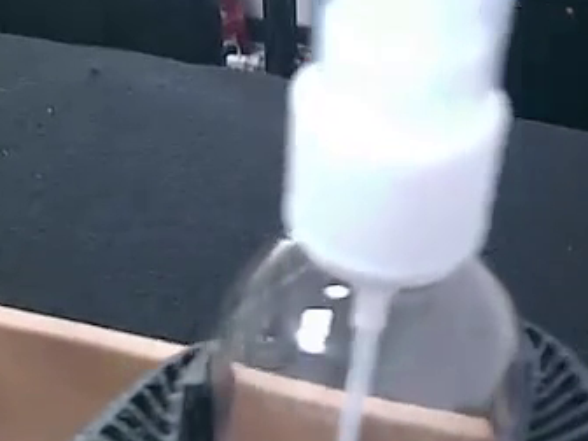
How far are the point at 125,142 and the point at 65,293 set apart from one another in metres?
0.088

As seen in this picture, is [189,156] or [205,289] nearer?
[205,289]

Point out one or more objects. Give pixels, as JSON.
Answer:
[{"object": "box wall", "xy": [21, 354]}]

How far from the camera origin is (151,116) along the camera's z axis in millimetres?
332

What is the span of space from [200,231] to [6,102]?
129 millimetres

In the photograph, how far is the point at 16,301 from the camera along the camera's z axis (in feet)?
0.790

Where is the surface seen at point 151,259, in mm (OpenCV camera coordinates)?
(-45, 13, 255)

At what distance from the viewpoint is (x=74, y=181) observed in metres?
0.292

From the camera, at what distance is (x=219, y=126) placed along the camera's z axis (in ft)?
1.065

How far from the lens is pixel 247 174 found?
297 millimetres

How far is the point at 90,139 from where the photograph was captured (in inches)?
12.50

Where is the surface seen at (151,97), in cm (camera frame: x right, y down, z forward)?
(-6.1, -5.3, 34.6)

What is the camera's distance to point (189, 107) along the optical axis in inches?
13.32

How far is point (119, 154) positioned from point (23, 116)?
5.4cm

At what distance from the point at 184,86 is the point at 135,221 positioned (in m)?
0.101

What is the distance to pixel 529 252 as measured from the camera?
0.843 ft
